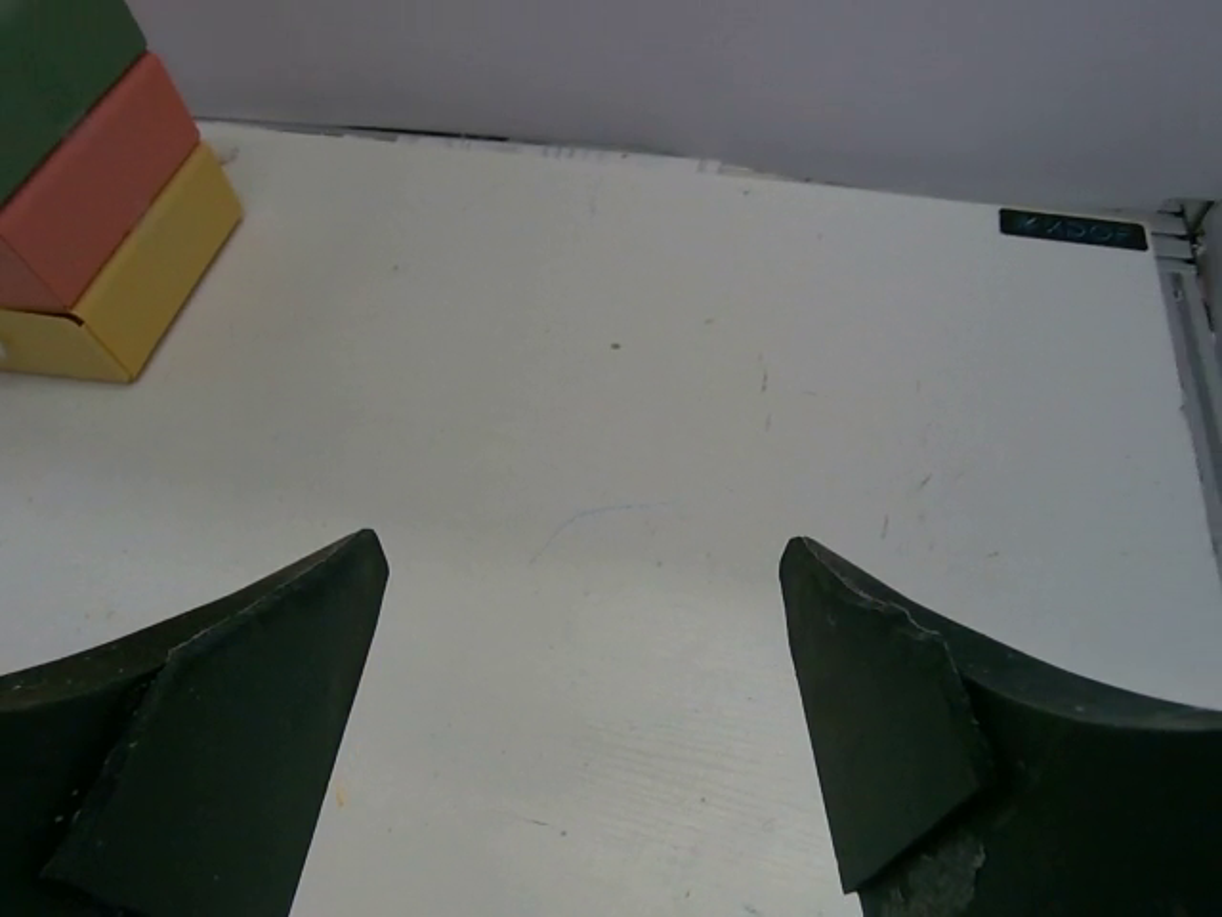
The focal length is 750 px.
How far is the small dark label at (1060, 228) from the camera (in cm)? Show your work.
Actual size ≈ 10.9 cm
Edge pixels: (1000, 221), (1146, 238)
Size in pixels = sqrt((1146 - 1000)^2 + (238 - 221)^2) = 147 px
Depth = focal length * actual size / size in pixels = 750 * 10.9 / 147 = 55.6 cm
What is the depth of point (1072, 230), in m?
0.59
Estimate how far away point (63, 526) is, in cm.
50.0
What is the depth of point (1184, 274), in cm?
56.7
